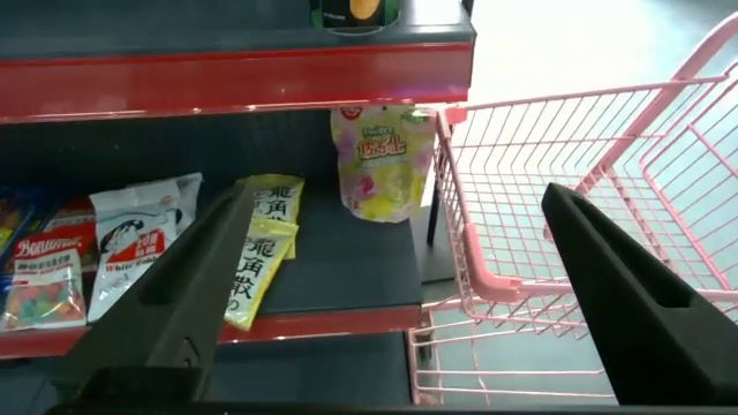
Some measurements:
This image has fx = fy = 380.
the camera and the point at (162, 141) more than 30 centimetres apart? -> yes
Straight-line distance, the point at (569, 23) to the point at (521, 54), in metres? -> About 0.518 metres, straight-line.
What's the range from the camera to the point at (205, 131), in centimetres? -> The depth is 65.6 centimetres.
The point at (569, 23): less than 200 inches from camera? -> yes
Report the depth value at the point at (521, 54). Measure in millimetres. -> The camera is 2057 millimetres from the point at (521, 54).
